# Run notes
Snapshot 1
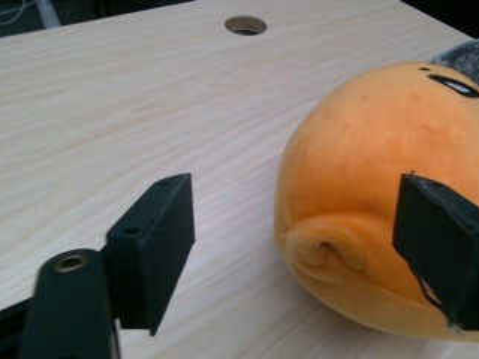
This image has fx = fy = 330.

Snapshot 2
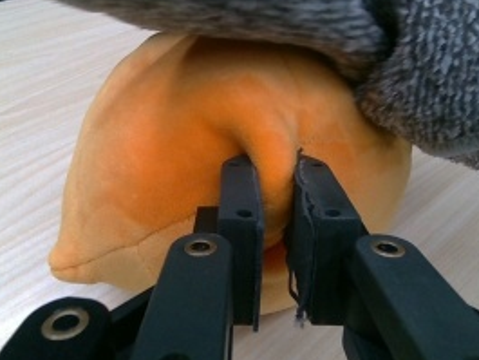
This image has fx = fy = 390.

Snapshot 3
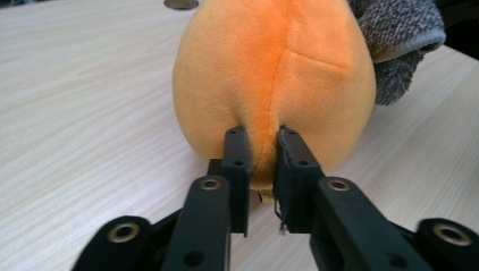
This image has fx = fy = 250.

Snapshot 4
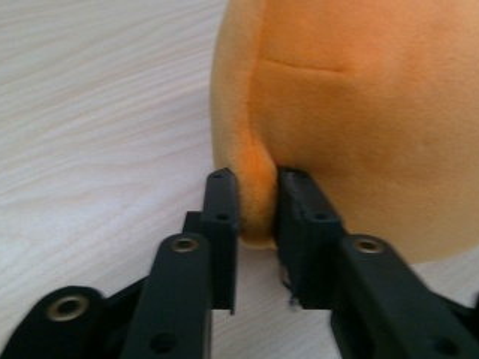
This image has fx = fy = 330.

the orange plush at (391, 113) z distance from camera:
10.7 cm.
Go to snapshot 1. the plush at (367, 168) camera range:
11.7 cm.
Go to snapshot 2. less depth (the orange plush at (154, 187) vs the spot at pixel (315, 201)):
The spot at pixel (315, 201).
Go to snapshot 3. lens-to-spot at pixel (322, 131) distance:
10.5 cm.
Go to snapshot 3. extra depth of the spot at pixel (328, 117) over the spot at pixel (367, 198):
3.5 cm.
